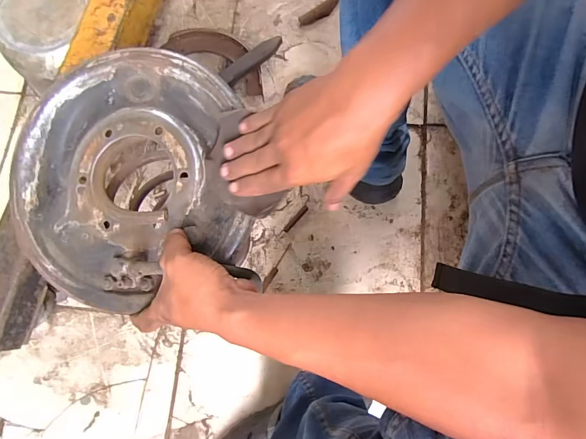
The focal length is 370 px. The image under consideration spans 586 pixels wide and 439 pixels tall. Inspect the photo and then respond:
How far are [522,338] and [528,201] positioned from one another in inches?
6.16

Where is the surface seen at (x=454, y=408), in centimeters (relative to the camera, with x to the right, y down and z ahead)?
(9.1, 10.7, 20.6)

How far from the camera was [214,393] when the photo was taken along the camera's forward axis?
1.995 ft

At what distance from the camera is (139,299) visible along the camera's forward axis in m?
0.364

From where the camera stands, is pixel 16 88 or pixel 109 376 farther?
pixel 16 88

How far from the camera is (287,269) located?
653 mm

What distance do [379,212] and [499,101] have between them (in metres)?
0.354

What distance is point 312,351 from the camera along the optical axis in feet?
0.848

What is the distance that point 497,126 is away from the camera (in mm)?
336

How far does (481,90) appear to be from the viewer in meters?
0.339

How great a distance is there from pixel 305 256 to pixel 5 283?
17.25 inches

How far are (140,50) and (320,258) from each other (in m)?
0.422

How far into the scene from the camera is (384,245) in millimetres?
659

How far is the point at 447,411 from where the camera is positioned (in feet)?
0.681

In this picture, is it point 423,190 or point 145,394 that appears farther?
point 423,190

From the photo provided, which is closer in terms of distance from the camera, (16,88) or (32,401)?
(32,401)

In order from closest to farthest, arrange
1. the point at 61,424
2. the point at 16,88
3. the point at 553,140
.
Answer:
the point at 553,140
the point at 61,424
the point at 16,88

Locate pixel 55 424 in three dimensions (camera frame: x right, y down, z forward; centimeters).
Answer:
(-38.6, 33.2, 59.4)

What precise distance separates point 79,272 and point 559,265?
0.442 metres

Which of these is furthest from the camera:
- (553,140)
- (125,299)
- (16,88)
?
(16,88)

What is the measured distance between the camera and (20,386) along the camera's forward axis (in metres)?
0.606

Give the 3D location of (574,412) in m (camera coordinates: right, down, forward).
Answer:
(0.136, 0.093, 0.177)

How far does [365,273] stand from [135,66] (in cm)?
46.9
